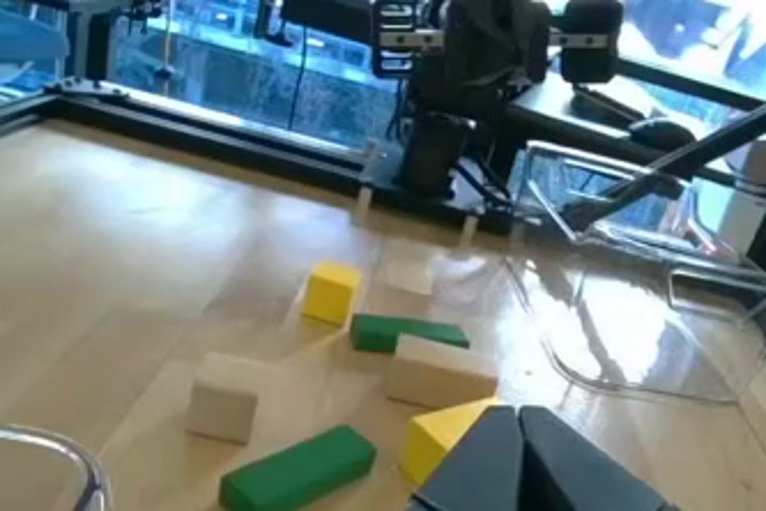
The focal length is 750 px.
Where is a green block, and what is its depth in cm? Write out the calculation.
Position in the image: (290, 477)
Opposite edges: (228, 508), (364, 440)
Size in the image = √((364 - 228)² + (508 - 440)²) = 152 px
Actual size ≈ 7.3 cm
Distance from the camera = focal length × actual size / size in the image = 750 × 7.3 / 152 = 36.0 cm
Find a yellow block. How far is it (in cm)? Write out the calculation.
Position in the image: (332, 291)
Opposite edges: (323, 318), (339, 263)
Size in the image = √((339 - 323)² + (318 - 263)²) = 57 px
Actual size ≈ 3.9 cm
Distance from the camera = focal length × actual size / size in the image = 750 × 3.9 / 57 = 51.3 cm
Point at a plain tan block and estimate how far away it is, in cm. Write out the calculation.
Position in the image: (438, 376)
Opposite edges: (389, 364), (496, 390)
Size in the image = √((496 - 389)² + (390 - 364)²) = 110 px
Actual size ≈ 6.5 cm
Distance from the camera = focal length × actual size / size in the image = 750 × 6.5 / 110 = 44.3 cm
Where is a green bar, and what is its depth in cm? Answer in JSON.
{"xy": [378, 330], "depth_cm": 48.2}
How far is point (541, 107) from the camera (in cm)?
112.8
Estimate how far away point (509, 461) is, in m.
0.083
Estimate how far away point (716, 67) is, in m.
3.489
